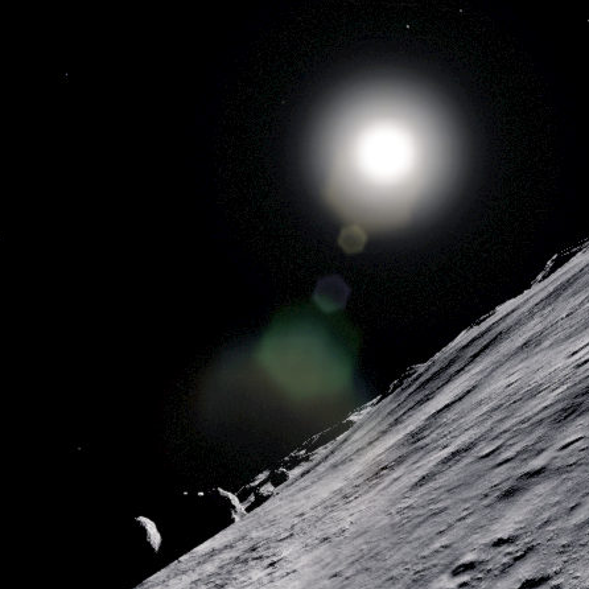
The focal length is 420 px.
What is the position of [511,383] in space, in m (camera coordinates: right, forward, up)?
(13.23, 24.50, -5.41)

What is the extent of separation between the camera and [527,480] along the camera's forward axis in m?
11.0

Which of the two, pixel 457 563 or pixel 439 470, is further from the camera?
pixel 439 470

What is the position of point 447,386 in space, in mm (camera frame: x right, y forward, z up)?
(18324, 48945, -10871)

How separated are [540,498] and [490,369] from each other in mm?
29283

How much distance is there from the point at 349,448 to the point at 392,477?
41.9m

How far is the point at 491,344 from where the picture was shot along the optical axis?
5144cm

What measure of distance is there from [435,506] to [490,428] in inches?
235

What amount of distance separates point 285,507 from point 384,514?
35364 millimetres

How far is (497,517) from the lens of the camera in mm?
10409

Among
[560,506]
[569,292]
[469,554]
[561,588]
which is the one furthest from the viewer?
[569,292]

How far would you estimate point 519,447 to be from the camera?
1370 cm

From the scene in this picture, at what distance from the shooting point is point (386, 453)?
36138 millimetres

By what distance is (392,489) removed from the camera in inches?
855

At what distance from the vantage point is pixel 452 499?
13.9 meters

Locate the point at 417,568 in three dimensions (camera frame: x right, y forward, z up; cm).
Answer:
(324, 1099, -696)

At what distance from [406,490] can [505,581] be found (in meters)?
12.2

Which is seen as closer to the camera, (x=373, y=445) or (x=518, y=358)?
(x=518, y=358)

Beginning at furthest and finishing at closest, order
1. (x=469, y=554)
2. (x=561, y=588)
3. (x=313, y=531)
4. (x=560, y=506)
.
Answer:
(x=313, y=531) → (x=469, y=554) → (x=560, y=506) → (x=561, y=588)

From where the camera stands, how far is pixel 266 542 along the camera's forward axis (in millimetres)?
34460

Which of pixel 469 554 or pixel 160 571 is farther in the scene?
pixel 160 571

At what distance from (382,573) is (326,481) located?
38.0 meters

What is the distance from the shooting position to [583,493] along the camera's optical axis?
8474 mm
